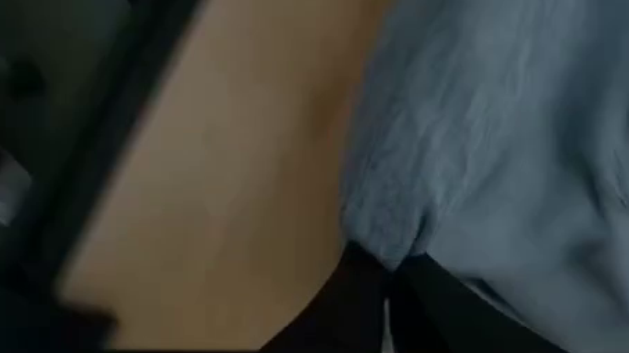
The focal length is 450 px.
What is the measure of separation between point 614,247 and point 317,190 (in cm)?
13.5

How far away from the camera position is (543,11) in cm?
17.3

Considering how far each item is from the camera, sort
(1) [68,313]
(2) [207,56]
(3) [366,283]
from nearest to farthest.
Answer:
(3) [366,283] < (1) [68,313] < (2) [207,56]

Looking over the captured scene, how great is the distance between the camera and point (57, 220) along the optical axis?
0.412ft

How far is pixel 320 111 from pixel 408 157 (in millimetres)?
47

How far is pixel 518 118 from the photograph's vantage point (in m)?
0.172

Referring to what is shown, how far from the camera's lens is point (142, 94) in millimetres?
137

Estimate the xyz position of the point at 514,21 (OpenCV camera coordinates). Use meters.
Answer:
(0.073, -0.056, 0.159)

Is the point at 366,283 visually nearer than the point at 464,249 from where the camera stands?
Yes

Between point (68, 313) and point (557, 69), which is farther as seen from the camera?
point (557, 69)

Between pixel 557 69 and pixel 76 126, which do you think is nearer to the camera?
pixel 76 126

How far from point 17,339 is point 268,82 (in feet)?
0.329

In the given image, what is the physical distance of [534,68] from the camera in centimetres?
17.6

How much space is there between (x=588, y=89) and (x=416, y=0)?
0.334 ft

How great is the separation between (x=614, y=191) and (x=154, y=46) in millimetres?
193

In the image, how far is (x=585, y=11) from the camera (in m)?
0.192

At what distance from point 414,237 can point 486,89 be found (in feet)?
0.213

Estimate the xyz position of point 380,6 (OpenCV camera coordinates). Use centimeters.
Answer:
(2.5, -6.5, 17.1)

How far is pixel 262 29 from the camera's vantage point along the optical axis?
155mm

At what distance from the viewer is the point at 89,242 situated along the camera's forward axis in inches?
5.04

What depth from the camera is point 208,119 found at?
0.144 meters

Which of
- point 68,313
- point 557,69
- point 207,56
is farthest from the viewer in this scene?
point 557,69

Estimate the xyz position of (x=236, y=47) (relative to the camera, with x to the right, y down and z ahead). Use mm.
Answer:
(-26, -42, 150)
